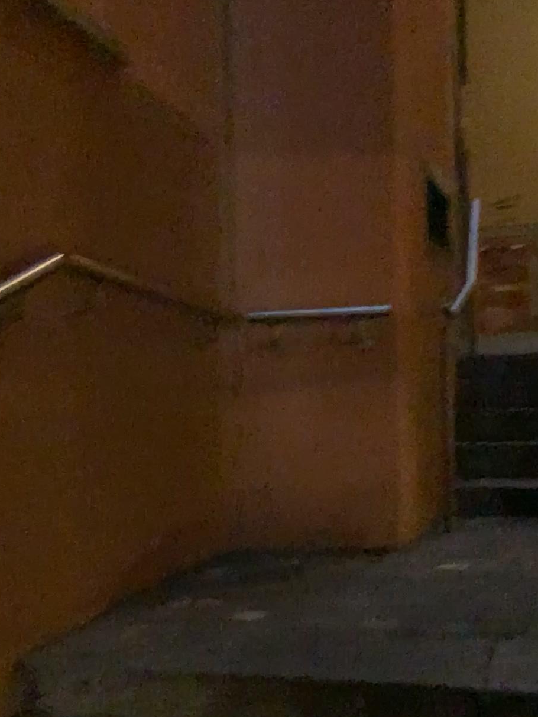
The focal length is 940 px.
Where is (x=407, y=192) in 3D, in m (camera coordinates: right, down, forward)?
(0.48, -0.57, 3.29)

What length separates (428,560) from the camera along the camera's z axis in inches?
114

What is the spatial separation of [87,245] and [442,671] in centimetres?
136

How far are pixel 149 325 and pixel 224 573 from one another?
77 cm

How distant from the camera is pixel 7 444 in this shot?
6.77ft

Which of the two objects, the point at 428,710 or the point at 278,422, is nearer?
the point at 428,710

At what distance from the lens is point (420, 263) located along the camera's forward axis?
332 cm

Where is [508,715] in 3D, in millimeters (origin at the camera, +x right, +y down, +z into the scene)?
(455, 678, 1739)

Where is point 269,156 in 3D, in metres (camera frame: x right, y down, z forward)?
(0.00, -0.71, 3.39)

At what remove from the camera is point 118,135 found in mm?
2636

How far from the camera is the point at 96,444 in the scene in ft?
7.97

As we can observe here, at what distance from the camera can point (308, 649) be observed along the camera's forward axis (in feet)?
6.64

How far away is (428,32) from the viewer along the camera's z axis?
11.2ft

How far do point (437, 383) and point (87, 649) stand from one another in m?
1.80

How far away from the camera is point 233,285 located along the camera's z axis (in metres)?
3.36

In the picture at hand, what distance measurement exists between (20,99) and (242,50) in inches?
55.1

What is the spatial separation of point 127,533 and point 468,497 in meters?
1.84

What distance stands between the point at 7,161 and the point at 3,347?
1.36ft

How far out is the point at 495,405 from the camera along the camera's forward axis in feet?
15.4
